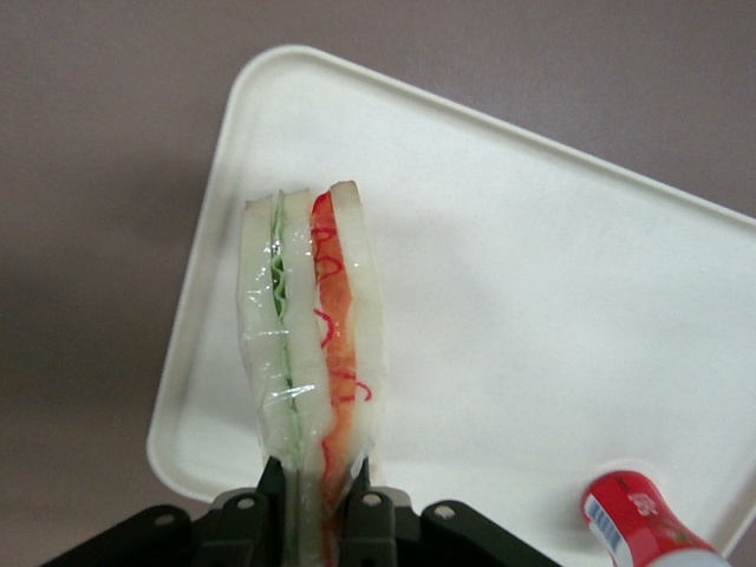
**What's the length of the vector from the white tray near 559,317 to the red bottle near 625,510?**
Looks like 122 millimetres.

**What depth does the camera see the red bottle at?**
Somewhere near 271 millimetres.

